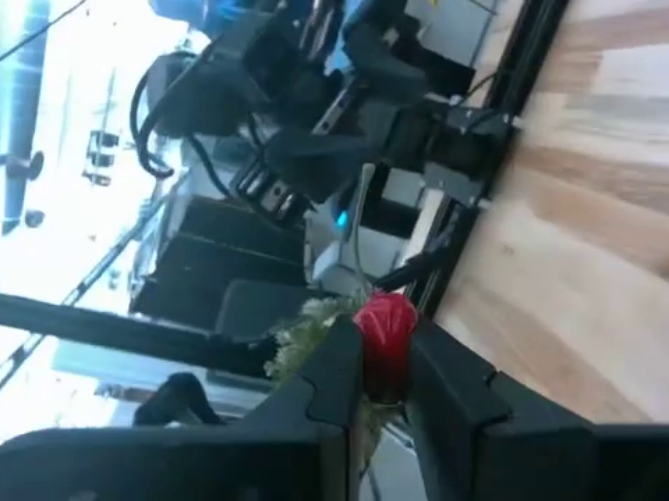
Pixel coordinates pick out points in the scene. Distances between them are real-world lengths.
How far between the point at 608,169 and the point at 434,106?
0.225m

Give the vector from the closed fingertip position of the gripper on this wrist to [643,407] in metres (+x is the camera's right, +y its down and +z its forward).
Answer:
(0.208, 0.092, 0.207)

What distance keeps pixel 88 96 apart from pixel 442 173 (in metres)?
3.763

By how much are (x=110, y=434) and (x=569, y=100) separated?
55.1 centimetres

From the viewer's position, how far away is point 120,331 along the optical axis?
59.3 cm

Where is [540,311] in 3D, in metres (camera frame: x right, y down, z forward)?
(0.203, 0.060, 0.443)

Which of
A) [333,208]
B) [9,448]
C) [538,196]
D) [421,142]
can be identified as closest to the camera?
[9,448]

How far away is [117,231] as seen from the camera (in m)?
3.994

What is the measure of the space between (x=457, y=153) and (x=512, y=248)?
0.145 m

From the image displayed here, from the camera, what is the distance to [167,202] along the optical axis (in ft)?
15.833

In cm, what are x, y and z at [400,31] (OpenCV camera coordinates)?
(5.0, -16.7, 34.2)

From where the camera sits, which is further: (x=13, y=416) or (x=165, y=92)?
(x=13, y=416)

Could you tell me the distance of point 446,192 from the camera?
0.649 meters

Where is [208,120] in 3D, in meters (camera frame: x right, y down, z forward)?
(-0.100, -0.103, 0.359)

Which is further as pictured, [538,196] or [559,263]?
[538,196]

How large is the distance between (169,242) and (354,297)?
4.360m

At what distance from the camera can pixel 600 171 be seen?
0.414 metres

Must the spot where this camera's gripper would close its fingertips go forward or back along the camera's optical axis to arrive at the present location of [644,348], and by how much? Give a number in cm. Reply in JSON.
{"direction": "forward", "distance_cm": 21.7}

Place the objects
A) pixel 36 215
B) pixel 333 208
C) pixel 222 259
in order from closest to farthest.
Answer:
1. pixel 333 208
2. pixel 36 215
3. pixel 222 259

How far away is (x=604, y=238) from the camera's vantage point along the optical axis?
0.389m

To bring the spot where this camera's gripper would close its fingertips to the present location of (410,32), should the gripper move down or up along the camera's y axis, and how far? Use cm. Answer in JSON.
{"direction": "up", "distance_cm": 18.6}

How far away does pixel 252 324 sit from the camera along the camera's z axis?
73.16 inches

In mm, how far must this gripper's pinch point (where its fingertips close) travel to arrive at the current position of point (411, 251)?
669

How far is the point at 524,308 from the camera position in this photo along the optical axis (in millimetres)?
464

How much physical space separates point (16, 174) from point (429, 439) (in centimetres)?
400.2

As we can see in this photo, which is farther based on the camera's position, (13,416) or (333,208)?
(13,416)

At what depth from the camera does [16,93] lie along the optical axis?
3148 mm
